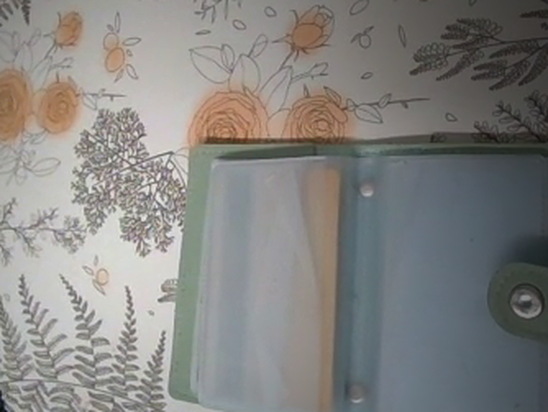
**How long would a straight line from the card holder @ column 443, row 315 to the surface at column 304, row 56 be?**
4.4 inches

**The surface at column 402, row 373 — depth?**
8.4 inches

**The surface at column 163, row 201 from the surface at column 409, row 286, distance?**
4.7 inches

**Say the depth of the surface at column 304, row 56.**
9.8 inches

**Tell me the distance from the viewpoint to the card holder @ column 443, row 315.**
8.2 inches

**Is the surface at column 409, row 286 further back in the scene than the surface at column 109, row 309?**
Nope

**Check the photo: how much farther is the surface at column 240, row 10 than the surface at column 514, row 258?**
2.8 inches

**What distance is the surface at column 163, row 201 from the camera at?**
11.1 inches

